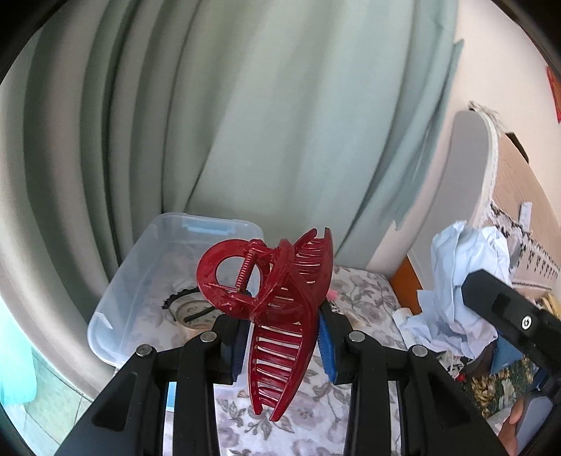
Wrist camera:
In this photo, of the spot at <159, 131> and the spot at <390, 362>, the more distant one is the spot at <159, 131>.
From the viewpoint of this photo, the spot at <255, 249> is 95 millimeters away.
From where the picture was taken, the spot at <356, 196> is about 456 millimeters away.
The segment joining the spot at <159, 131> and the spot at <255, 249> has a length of 401 millimeters.
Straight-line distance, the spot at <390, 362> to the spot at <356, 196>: 438 millimeters.
